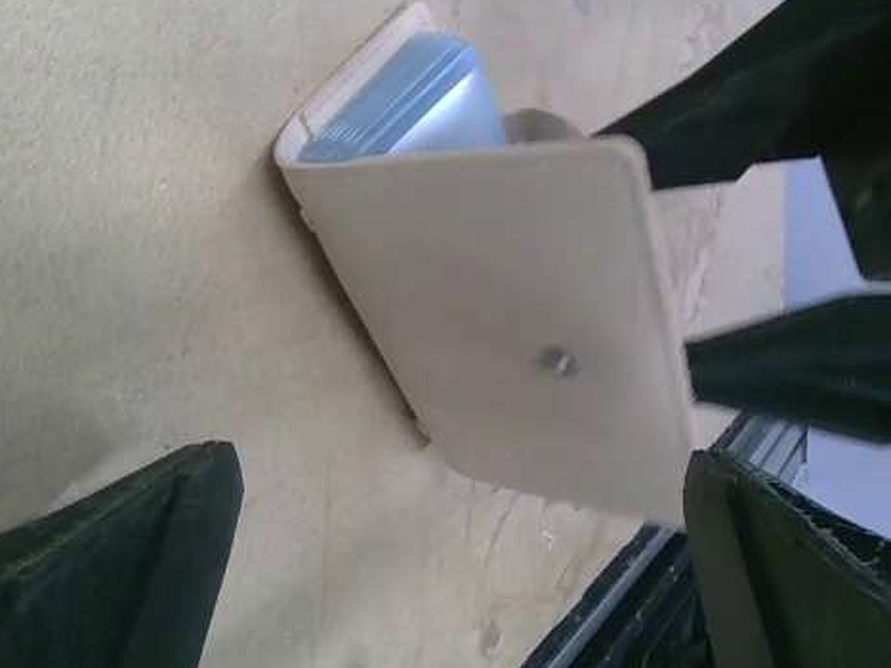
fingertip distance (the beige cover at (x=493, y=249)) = 4.4 cm
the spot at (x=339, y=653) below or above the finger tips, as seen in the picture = below
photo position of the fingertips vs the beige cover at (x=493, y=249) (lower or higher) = lower
